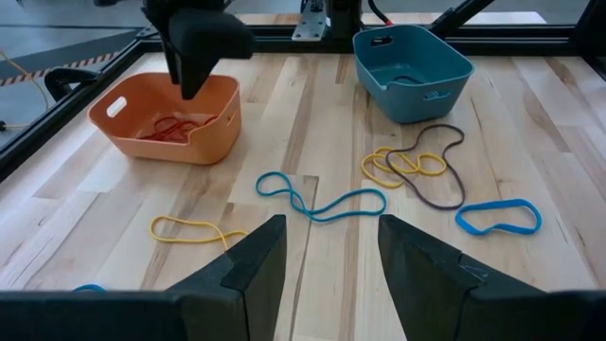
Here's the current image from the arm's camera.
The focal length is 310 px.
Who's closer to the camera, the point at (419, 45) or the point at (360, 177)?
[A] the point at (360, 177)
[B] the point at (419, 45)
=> [A] the point at (360, 177)
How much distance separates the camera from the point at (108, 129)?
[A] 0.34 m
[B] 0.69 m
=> [A] 0.34 m
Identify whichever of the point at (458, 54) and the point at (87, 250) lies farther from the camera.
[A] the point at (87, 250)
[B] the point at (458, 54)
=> [B] the point at (458, 54)
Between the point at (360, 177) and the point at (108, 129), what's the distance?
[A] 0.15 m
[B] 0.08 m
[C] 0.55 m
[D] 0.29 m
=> [D] 0.29 m
